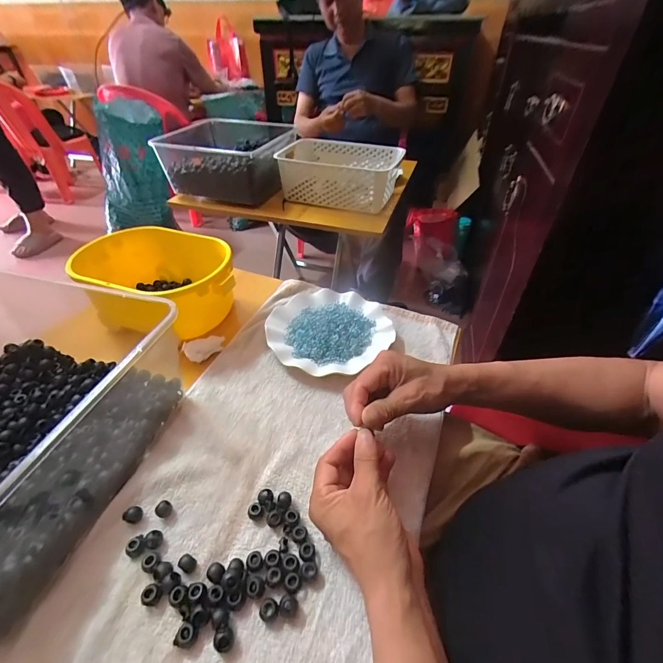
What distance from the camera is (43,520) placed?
0.313 m

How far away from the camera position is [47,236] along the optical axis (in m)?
1.798

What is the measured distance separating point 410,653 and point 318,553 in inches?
4.47

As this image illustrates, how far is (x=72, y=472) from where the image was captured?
355mm

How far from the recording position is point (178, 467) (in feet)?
1.243

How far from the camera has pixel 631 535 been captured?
0.215m

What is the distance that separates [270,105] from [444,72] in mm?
800

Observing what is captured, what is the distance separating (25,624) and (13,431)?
7.86 inches

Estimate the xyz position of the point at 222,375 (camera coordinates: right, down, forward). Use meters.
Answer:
(-0.150, 0.060, 0.485)

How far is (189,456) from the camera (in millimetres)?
394

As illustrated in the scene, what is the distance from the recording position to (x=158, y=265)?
0.623 metres

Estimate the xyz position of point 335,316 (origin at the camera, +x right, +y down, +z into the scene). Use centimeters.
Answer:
(0.7, -2.3, 54.2)

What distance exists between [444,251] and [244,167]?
979mm

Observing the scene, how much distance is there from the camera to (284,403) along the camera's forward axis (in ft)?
1.468

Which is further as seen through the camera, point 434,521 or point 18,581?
point 434,521

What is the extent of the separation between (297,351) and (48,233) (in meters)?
1.988

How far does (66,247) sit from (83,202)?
533mm

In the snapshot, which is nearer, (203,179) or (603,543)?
(603,543)

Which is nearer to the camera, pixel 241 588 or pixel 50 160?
pixel 241 588

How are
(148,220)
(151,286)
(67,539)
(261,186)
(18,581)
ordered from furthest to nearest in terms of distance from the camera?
(148,220)
(261,186)
(151,286)
(67,539)
(18,581)

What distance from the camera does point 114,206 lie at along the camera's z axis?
4.897 feet

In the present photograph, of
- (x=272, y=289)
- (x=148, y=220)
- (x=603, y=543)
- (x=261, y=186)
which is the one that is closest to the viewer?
(x=603, y=543)

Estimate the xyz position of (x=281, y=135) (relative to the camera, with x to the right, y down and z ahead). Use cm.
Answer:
(-15.1, -58.8, 105.0)
